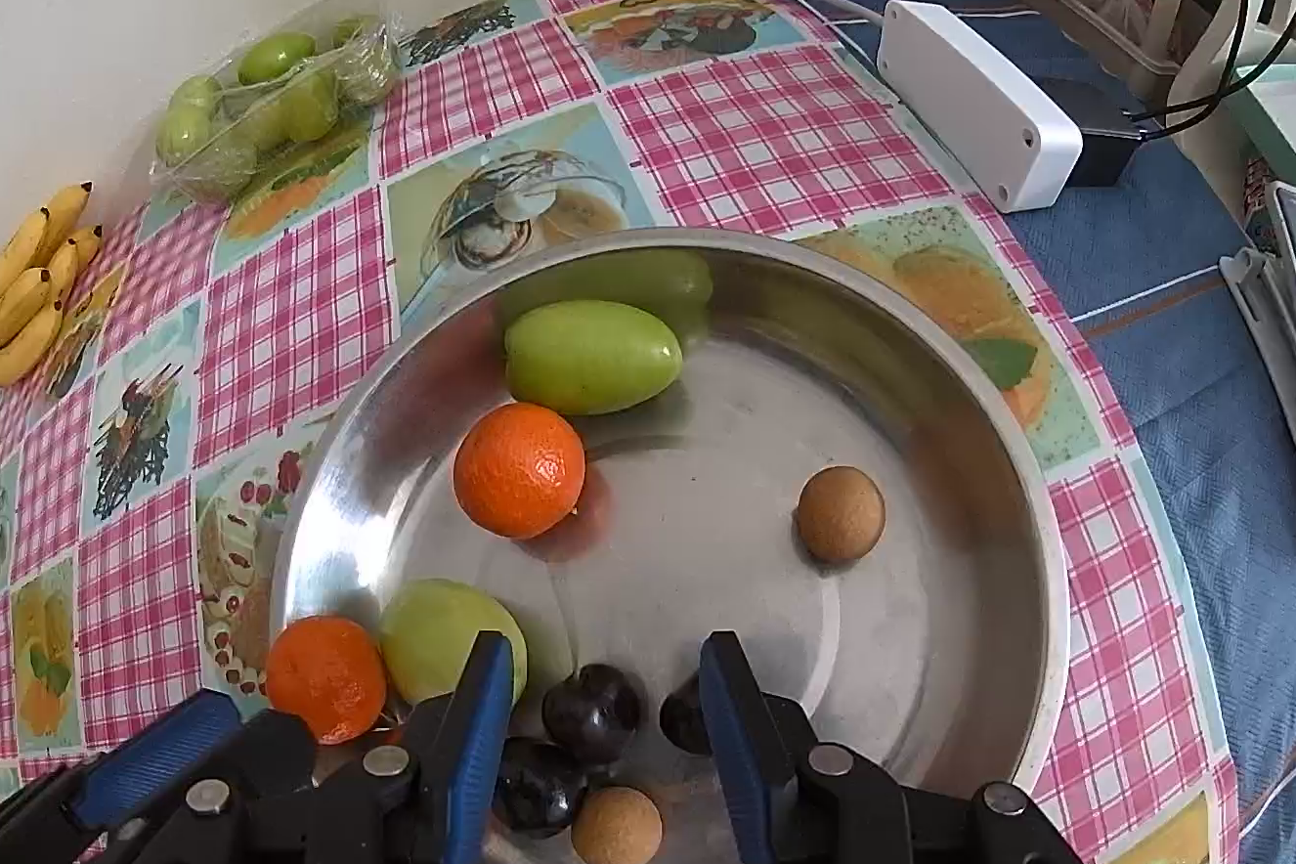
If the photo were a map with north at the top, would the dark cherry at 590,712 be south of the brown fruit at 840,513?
Yes
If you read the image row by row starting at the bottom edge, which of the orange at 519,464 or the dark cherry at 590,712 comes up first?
The dark cherry
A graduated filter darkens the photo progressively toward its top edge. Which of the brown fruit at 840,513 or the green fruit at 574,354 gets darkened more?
The green fruit
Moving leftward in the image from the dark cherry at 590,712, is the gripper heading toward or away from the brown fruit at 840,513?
Away from
